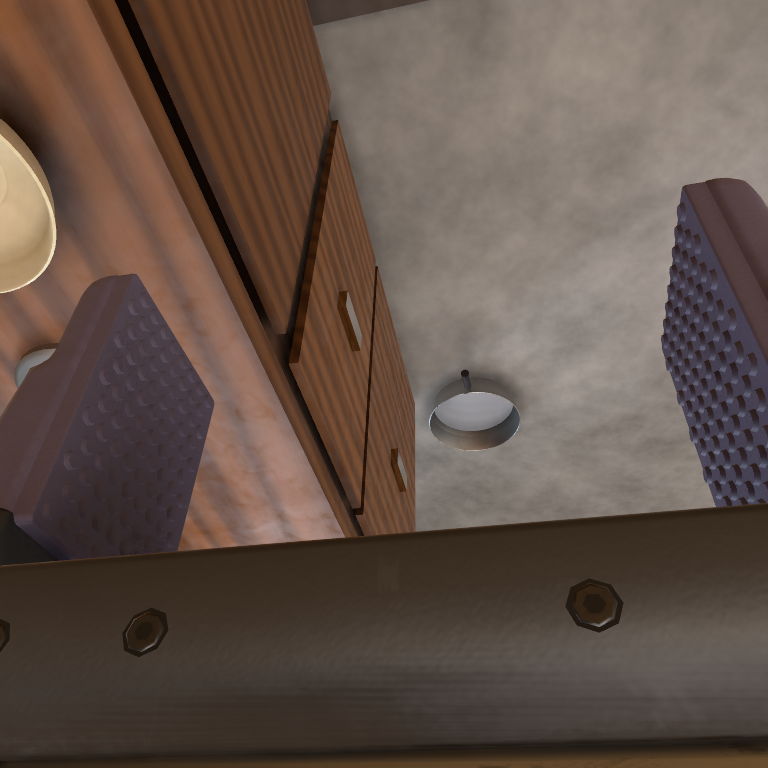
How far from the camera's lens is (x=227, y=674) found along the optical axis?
0.063 meters

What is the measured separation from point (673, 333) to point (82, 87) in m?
0.493

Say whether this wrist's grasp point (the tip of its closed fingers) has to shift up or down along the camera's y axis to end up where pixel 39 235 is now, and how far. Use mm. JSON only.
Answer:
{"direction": "up", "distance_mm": 106}

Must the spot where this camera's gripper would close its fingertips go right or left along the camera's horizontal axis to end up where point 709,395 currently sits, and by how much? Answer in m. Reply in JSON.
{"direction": "right", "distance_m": 0.045}

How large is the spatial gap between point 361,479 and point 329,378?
0.689 feet

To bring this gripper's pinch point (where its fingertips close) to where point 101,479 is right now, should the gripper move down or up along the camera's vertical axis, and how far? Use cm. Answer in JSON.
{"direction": "down", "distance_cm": 2.9}

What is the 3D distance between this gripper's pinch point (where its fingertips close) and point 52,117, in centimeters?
48.3

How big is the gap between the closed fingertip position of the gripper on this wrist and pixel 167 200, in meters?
0.475

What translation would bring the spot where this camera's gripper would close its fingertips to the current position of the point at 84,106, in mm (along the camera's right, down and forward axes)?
(-223, -188, 364)

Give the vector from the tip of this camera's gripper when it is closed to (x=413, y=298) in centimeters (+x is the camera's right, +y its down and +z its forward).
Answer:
(7.0, -20.2, 158.8)

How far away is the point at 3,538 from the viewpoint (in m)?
0.089

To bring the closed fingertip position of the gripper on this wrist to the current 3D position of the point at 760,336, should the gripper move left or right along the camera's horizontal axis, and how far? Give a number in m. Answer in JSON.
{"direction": "right", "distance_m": 0.042}

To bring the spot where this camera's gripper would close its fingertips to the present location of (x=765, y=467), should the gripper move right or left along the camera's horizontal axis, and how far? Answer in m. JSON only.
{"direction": "right", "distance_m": 0.044}

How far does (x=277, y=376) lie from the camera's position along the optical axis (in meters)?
0.726

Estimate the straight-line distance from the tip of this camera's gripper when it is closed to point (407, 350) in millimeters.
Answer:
1723

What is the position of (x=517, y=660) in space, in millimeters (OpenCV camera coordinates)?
(11, 24, 58)

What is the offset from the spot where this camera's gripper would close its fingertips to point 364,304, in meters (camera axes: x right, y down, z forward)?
(-0.043, -0.141, 1.202)

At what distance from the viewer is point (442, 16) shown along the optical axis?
123.9cm

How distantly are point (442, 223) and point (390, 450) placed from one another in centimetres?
53.8

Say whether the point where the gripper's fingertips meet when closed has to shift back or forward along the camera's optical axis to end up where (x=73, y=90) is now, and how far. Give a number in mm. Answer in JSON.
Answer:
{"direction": "forward", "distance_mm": 356}
